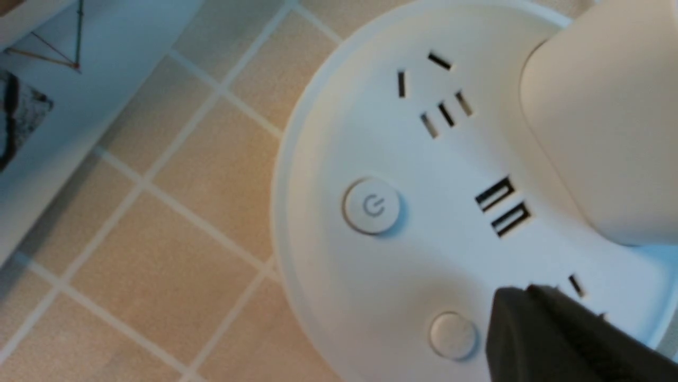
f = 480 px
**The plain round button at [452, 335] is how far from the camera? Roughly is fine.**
13 centimeters

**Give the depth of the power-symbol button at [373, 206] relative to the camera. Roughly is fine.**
13 centimeters

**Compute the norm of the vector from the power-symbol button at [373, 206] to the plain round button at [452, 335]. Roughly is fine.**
4 centimeters

